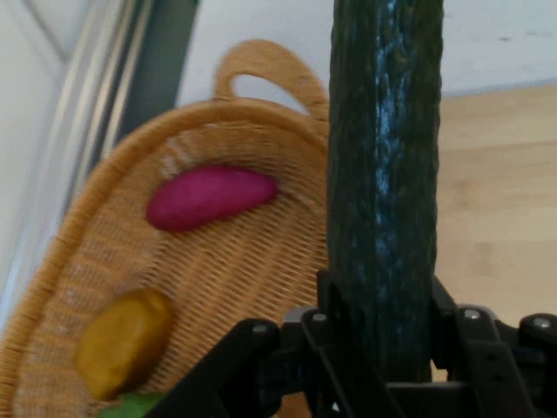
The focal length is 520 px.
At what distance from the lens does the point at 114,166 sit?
1.417 ft

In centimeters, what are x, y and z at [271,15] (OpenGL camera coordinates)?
(-0.8, 18.6, -50.9)

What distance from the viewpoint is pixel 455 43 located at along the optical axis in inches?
16.61

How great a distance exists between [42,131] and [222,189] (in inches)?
12.76

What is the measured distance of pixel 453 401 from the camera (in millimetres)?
108

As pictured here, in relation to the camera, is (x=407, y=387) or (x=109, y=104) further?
(x=109, y=104)

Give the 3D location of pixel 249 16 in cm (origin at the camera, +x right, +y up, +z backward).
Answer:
(-2.9, 18.9, -52.0)

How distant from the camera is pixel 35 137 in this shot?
617mm

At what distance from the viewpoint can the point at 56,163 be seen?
0.60 meters

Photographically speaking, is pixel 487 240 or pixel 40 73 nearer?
pixel 487 240

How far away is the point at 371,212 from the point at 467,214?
0.26 metres

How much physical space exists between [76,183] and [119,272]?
0.592 ft

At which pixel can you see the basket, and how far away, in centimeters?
(217, 287), 43.3 centimeters

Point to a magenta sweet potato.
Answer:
(210,198)

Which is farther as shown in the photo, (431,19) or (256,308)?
(256,308)

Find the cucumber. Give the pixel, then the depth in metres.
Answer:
(383,173), 0.143 metres

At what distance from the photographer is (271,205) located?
43.5 centimetres

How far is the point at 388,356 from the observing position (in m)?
0.15

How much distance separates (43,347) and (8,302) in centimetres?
14.1

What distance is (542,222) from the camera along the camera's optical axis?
14.19 inches
